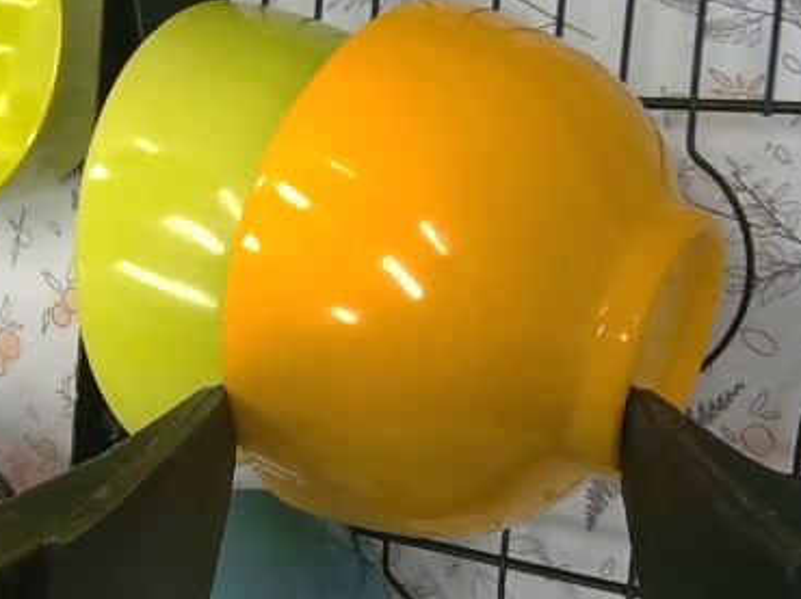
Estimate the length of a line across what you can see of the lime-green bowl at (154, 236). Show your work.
True span ≈ 8.6 cm
Opposite edges: (106, 398), (248, 5)
Span in pixels = sqrt((248 - 106)^2 + (398 - 5)^2) = 418 px
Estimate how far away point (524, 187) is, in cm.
12.7
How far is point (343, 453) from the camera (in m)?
0.13
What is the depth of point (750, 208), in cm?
22.8
